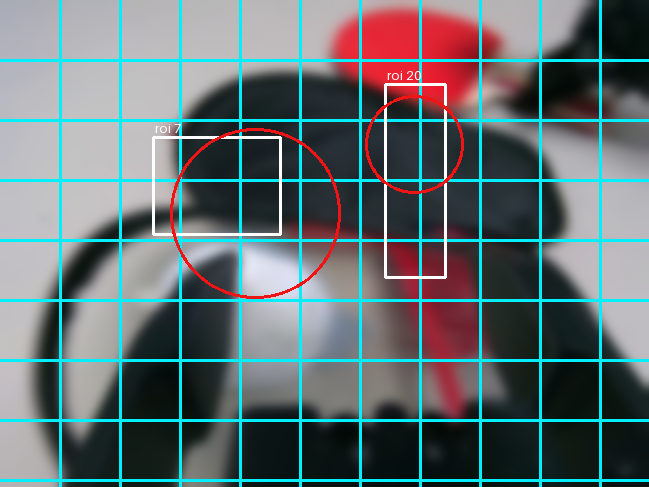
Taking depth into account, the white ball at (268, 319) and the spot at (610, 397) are 132 mm apart.
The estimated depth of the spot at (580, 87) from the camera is 320 mm.
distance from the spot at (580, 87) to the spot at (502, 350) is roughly 315 mm
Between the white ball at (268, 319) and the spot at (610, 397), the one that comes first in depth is the spot at (610, 397).
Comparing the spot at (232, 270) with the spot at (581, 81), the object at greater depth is the spot at (581, 81).
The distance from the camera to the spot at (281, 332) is 179 mm.
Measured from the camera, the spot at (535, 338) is 82 mm away.
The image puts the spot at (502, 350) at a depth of 98 mm.
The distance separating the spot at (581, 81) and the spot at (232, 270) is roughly 331 mm.
